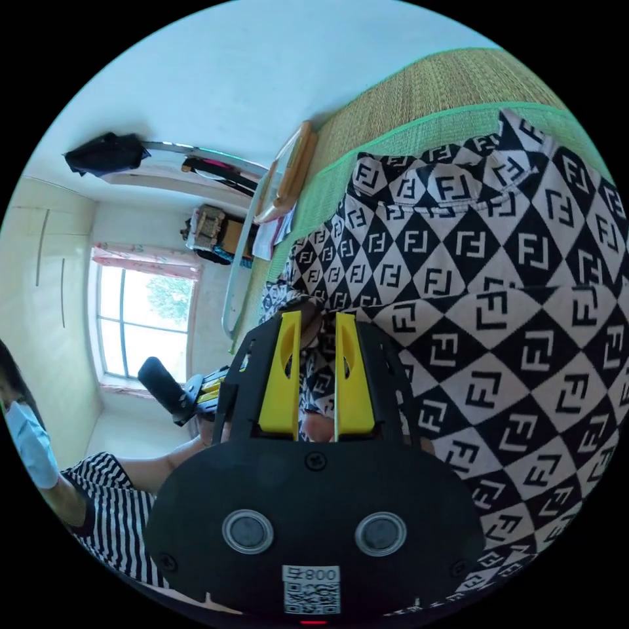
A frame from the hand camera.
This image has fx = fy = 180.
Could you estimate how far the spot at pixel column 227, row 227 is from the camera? 89.0 inches.
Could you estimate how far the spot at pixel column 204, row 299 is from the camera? 130.4 inches.
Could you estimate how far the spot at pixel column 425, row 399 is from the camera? 5.7 inches.
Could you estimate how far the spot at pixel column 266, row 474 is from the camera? 1.6 inches.
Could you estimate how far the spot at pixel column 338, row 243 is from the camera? 11.1 inches.
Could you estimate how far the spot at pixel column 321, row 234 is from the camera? 12.9 inches.
